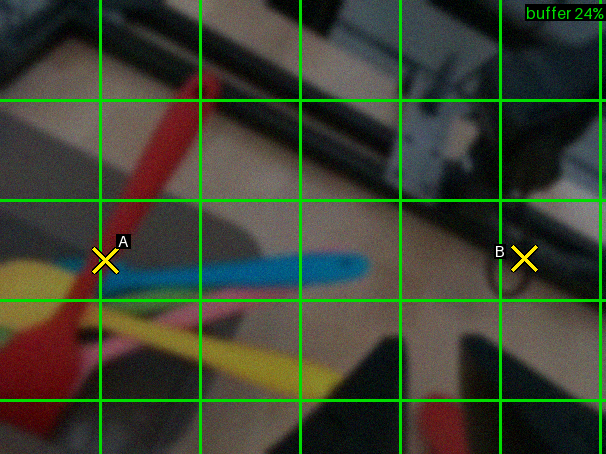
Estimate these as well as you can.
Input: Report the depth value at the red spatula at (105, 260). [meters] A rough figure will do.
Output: ~0.28 m
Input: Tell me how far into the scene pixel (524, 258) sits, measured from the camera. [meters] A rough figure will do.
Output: ~0.50 m
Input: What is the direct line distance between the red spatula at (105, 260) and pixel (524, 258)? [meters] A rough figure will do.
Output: ~0.37 m
